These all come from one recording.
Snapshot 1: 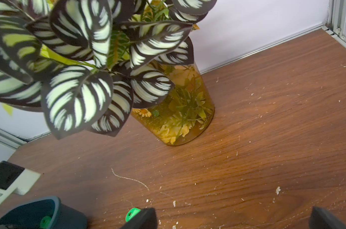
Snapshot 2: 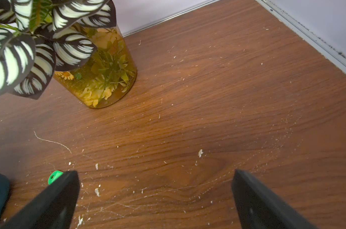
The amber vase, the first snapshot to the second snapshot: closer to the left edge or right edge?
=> Left edge.
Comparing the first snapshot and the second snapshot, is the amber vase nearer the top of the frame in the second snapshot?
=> Yes.
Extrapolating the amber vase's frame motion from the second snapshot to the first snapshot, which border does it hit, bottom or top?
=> Bottom.
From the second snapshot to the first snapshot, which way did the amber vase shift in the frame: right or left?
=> Right.
